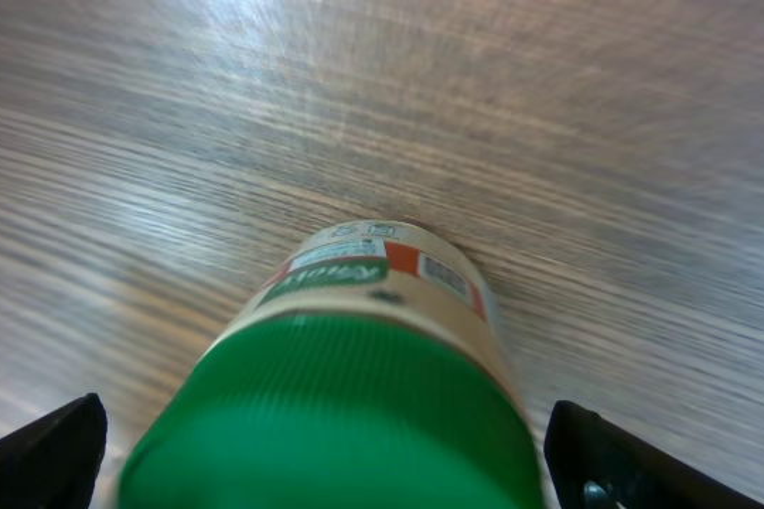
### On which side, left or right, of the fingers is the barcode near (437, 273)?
right

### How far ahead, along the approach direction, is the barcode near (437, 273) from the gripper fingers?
16 mm

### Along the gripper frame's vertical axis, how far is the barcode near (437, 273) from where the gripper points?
26 mm up

